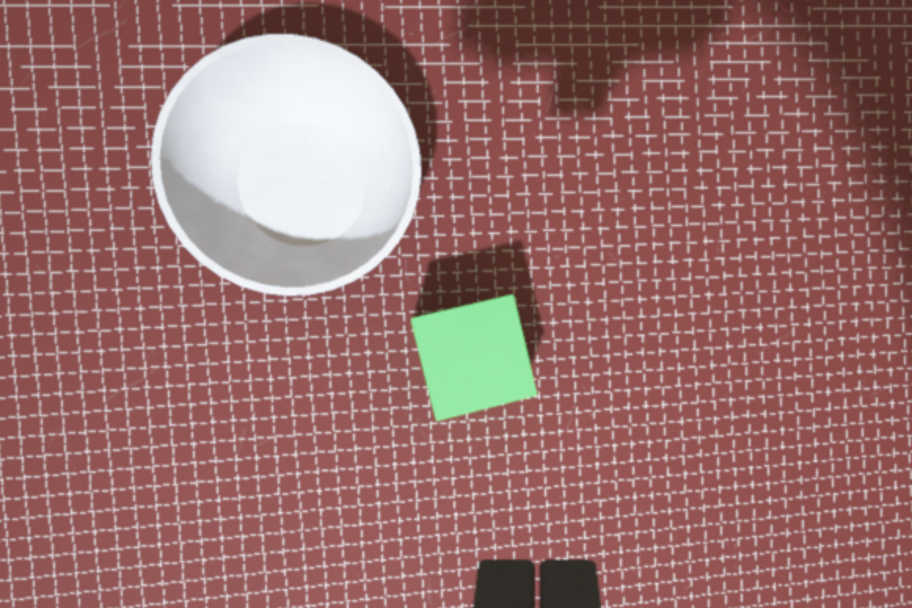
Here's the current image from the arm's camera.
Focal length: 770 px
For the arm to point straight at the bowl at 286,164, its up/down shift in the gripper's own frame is 2.1 in up.
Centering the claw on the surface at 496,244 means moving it 0.8 in left and 0.6 in up.
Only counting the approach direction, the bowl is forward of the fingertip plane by 9.3 in.
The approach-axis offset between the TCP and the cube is 7.3 in.
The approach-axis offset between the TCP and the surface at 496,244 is 9.7 in.
